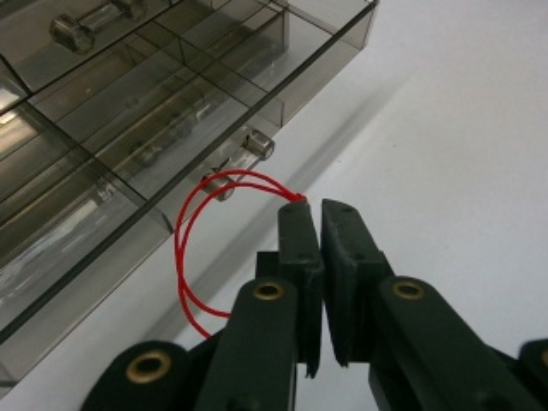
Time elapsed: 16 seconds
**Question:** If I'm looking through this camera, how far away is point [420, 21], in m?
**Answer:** around 0.278 metres

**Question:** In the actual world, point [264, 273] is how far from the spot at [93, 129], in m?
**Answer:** around 0.133 metres

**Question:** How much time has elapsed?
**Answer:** 16 seconds have elapsed.

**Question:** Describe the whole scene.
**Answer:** A dark gripper with brass-coloured fittings reaches in from the bottom of the view, with a loop of thin red cord or wire at its jaws. At the upper left is a transparent, grey-tinted unit with compartments and clear handles. Everything is above or on a plain white surface.

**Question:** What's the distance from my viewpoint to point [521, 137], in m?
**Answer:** around 0.221 metres

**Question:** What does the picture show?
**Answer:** It shows a black gripper with a red loop at its tip, near a see-through compartmented container on a white surface.

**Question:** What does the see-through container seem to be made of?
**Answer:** It seems to be made of clear, smoky-tinted plastic.

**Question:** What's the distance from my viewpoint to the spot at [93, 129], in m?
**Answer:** around 0.178 metres

